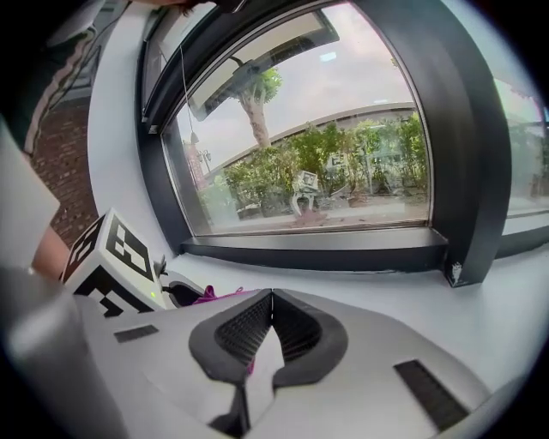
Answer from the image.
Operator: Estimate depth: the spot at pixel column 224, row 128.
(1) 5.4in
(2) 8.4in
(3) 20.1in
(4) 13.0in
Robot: (4)
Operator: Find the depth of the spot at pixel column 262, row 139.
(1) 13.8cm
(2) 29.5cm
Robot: (2)
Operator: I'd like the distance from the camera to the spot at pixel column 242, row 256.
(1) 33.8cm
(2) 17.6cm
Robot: (1)
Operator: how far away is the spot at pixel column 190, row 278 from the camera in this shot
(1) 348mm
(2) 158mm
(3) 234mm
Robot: (1)
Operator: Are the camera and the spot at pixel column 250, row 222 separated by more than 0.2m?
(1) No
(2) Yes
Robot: (2)
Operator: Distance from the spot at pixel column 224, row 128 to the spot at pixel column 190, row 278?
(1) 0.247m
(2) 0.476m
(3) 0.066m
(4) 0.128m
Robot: (2)
